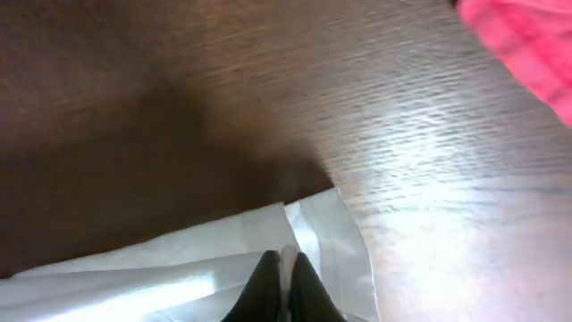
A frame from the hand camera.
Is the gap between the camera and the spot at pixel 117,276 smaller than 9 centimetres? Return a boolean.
False
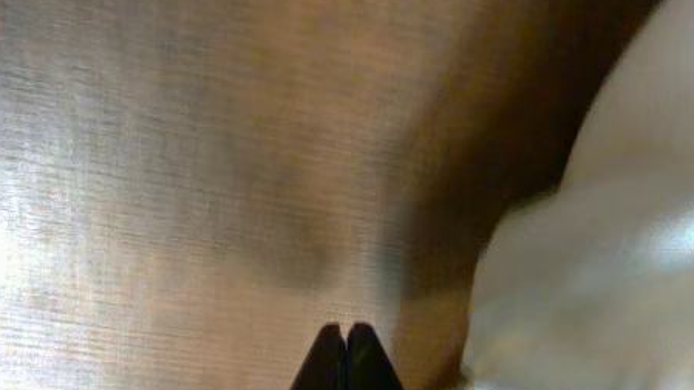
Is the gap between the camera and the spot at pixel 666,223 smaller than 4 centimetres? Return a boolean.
False
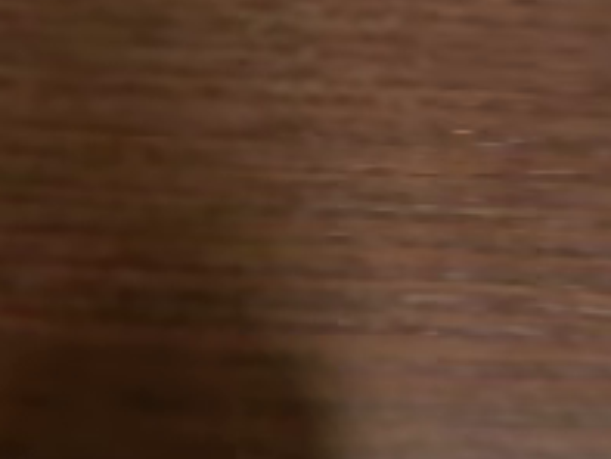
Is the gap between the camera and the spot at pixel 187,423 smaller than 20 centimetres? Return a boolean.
True
